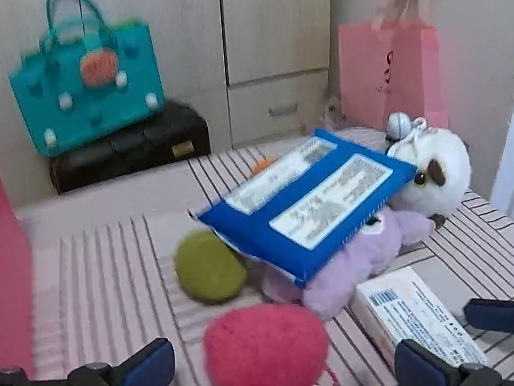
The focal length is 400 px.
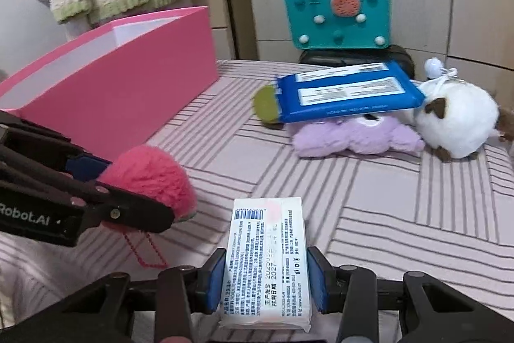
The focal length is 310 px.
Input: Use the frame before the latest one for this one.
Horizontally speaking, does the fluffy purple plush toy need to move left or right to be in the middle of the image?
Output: left
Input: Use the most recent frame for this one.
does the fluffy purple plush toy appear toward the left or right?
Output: right
